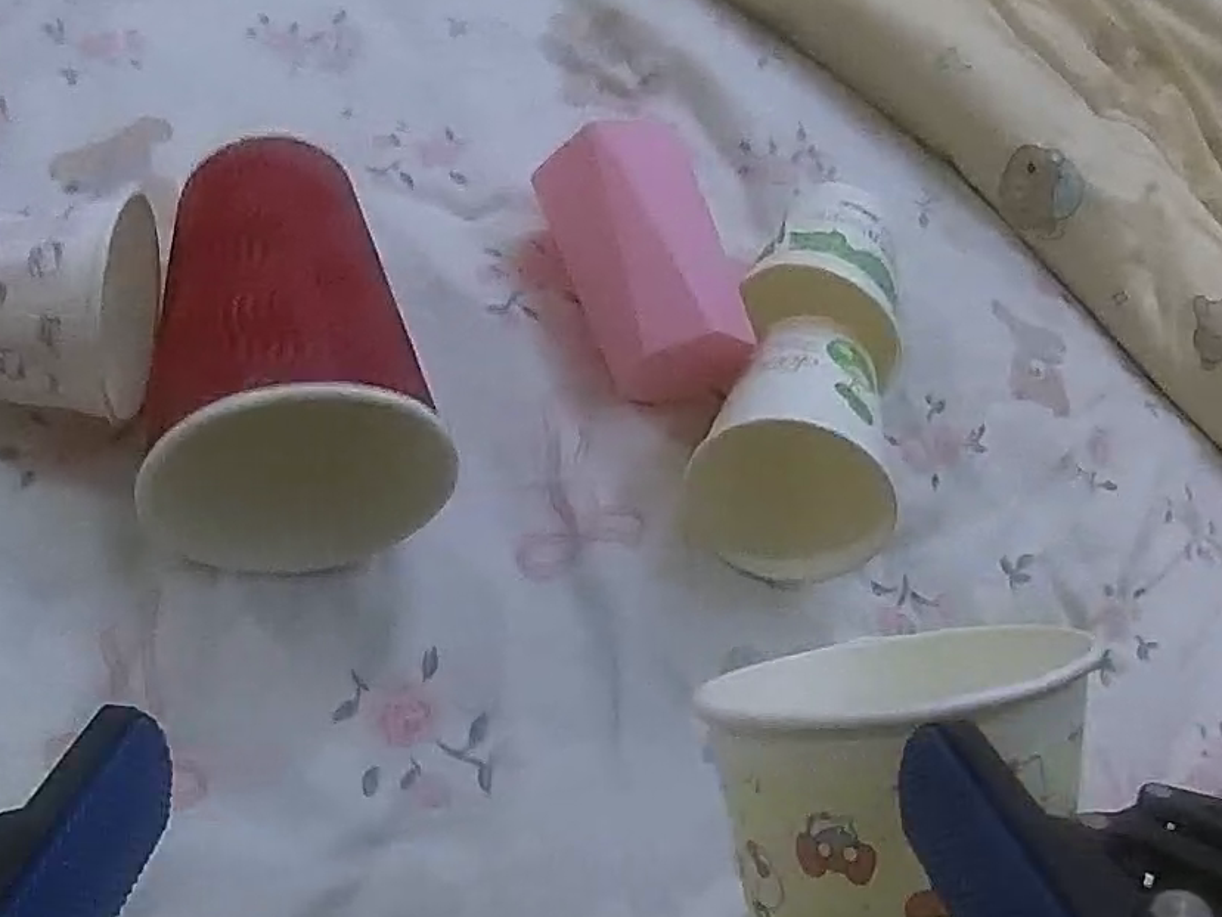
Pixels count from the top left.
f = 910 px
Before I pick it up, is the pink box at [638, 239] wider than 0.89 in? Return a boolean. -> true
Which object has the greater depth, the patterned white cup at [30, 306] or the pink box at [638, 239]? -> The pink box lies farther out.
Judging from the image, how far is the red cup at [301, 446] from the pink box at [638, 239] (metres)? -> Approximately 0.150 m.
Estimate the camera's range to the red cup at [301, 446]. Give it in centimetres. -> I'd say 22.1 cm.
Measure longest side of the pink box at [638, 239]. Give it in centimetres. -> Probably 10.8 cm.
